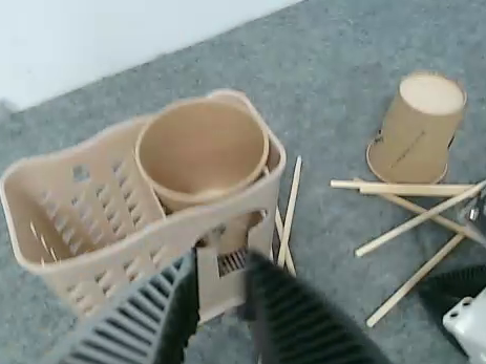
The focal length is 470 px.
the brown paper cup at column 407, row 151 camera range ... 16.0 inches.
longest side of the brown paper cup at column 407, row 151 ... 3.7 inches.
